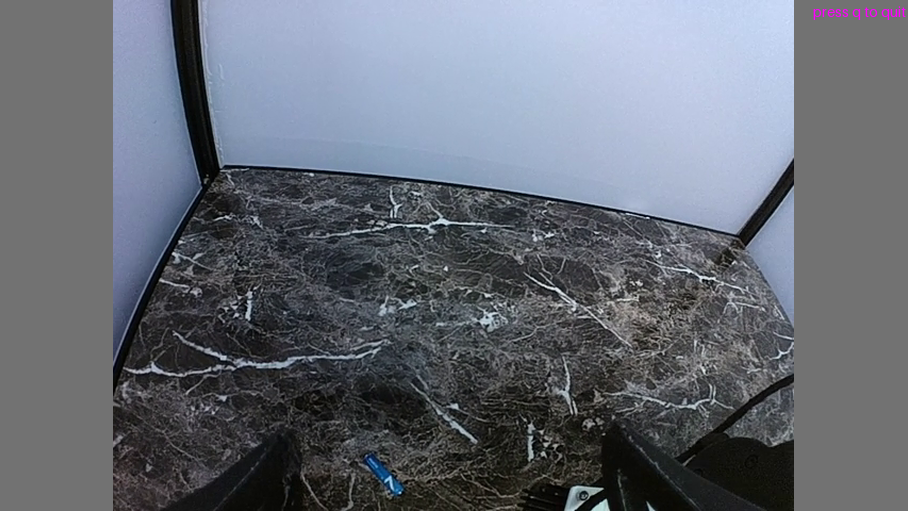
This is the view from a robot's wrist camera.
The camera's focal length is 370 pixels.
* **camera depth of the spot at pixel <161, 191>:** 0.40 meters
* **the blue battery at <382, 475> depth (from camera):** 0.26 meters
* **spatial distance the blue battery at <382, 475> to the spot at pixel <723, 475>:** 0.25 meters
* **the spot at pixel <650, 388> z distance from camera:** 0.37 meters
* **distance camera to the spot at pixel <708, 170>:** 0.60 meters
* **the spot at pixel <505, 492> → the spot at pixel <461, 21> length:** 0.53 meters
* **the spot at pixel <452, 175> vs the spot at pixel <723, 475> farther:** the spot at pixel <452, 175>
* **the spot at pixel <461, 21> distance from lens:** 0.41 meters
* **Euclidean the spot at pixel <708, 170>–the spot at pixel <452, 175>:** 0.52 meters
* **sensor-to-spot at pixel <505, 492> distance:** 0.28 meters
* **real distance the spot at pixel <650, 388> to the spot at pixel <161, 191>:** 0.69 meters
